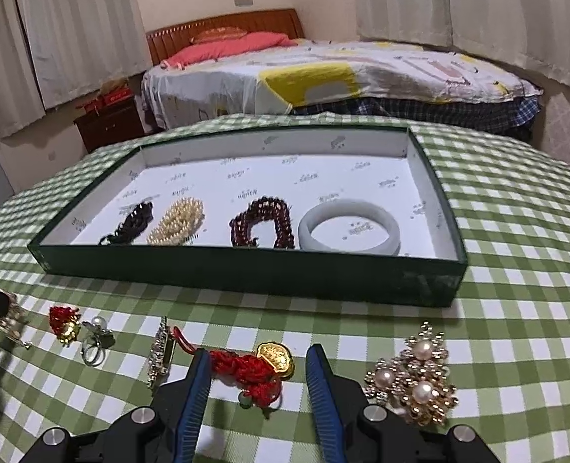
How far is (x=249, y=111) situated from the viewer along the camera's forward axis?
0.589 metres

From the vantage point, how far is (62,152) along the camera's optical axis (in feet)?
6.528

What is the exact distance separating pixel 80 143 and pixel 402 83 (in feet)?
7.890

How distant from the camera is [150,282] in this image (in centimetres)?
19.4

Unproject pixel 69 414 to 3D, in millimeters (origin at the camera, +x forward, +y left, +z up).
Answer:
(115, 118, -96)

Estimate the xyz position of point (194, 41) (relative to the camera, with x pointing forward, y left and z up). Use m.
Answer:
(2.006, 0.651, 1.524)

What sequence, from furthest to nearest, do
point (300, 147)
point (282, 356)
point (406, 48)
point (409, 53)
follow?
1. point (406, 48)
2. point (409, 53)
3. point (300, 147)
4. point (282, 356)

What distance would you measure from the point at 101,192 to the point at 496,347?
37.9cm

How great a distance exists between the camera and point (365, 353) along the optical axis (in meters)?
0.138

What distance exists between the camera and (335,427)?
0.068 meters

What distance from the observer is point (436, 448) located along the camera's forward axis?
0.189 feet

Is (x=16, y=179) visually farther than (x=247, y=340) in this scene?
Yes

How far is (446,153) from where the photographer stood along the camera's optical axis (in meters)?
0.324

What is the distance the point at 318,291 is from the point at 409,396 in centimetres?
7.7

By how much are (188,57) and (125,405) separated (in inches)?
86.97

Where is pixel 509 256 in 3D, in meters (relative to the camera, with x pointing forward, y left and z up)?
(0.180, -0.164, -0.010)

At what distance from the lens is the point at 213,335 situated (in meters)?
0.155

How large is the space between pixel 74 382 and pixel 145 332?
0.056m

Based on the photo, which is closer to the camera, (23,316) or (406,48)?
(23,316)

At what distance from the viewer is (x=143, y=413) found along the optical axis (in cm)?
6.5

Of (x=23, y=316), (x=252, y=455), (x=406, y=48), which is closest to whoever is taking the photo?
(x=252, y=455)

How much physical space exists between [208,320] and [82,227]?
8.21 inches

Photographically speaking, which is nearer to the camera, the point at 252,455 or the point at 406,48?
the point at 252,455
